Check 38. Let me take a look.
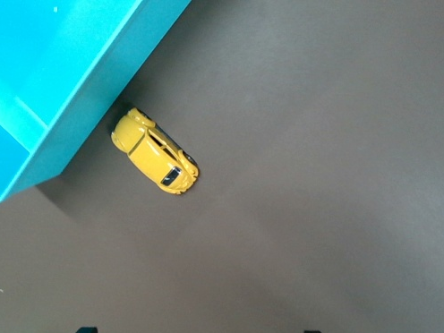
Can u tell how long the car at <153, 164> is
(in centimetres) 10.7 cm
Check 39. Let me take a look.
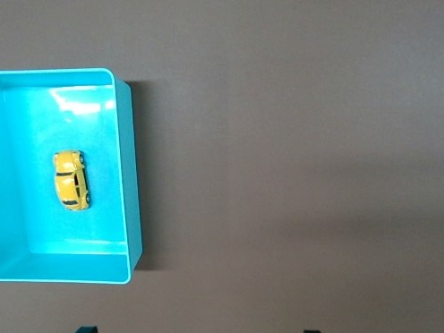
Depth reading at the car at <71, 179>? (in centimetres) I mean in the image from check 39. 58.4 cm
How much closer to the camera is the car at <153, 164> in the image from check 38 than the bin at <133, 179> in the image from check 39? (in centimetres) 20.9 cm
